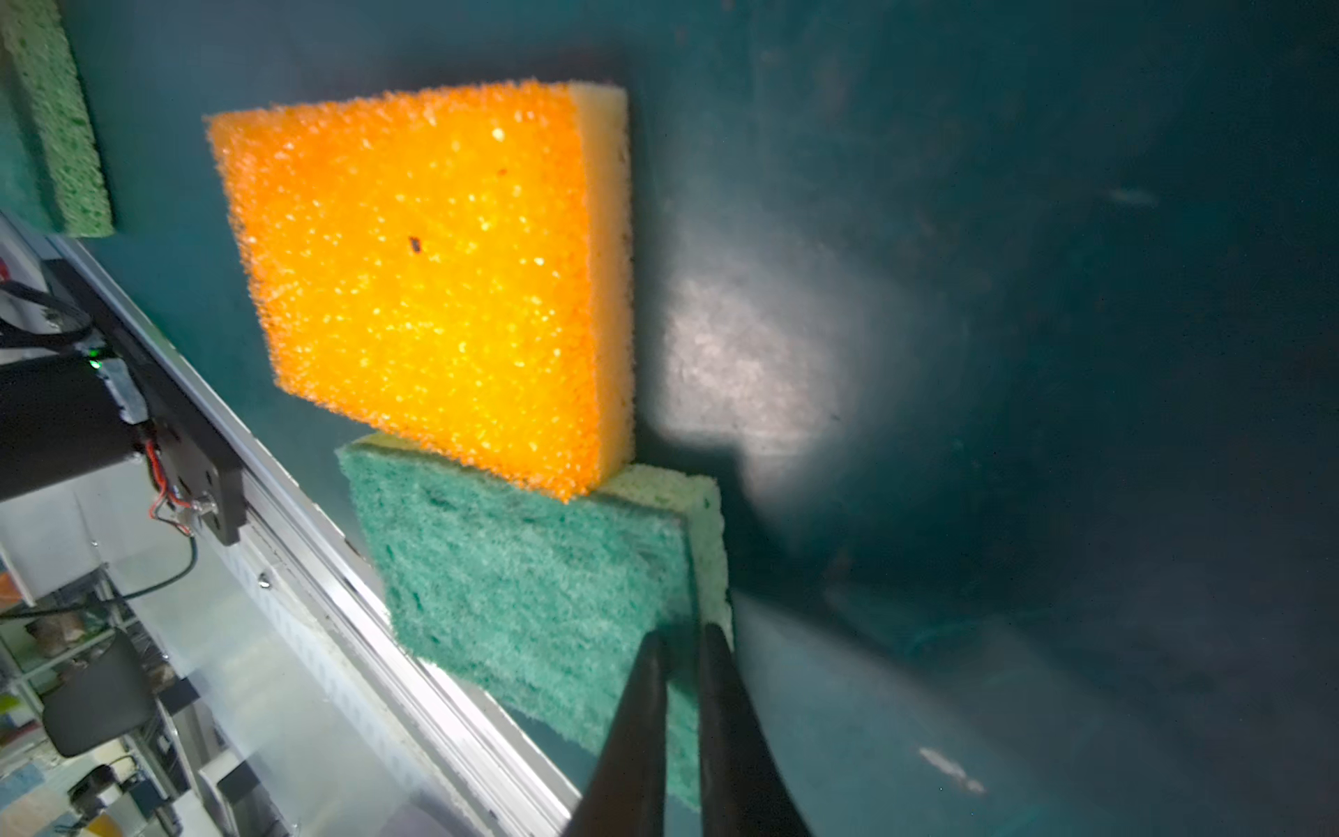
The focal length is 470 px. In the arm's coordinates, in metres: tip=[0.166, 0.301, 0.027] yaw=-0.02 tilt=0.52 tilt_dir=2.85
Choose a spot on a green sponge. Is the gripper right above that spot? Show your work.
Green sponge: at (532, 585)
Going straight down, the gripper lands at: (673, 661)
Gap right in the image ≈ -0.033 m
Gap up in the image ≈ 0.007 m
Image right, in the arm's axes = (cos(yaw), sin(yaw)) = (cos(-0.02), sin(-0.02)) = (1.000, -0.020)
Image up, in the arm's axes = (-sin(yaw), cos(yaw)) = (0.020, 1.000)
Move = gap right × image right + gap up × image up = -0.033 × (1.000, -0.020) + 0.007 × (0.020, 1.000) = (-0.033, 0.008) m
Goal = tip + move = (0.166, 0.301) + (-0.033, 0.008) = (0.133, 0.309) m
Length of the move = √((-0.033)² + 0.008²) = 0.034 m
Lined up (within 0.02 m)? 0.034 ≥ 0.02, so no
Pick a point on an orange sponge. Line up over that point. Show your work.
Orange sponge: at (434, 231)
Going straight down, the gripper lands at: (673, 661)
Gap right in the image ≈ -0.043 m
Gap up in the image ≈ 0.077 m
Image right, in the arm's axes = (cos(yaw), sin(yaw)) = (cos(-0.02), sin(-0.02)) = (1.000, -0.020)
Image up, in the arm's axes = (-sin(yaw), cos(yaw)) = (0.020, 1.000)
Move = gap right × image right + gap up × image up = -0.043 × (1.000, -0.020) + 0.077 × (0.020, 1.000) = (-0.041, 0.078) m
Goal = tip + move = (0.166, 0.301) + (-0.041, 0.078) = (0.125, 0.379) m
Length of the move = √((-0.041)² + 0.078²) = 0.088 m
Already lined up (within 0.02 m)? 0.088 ≥ 0.02, so no
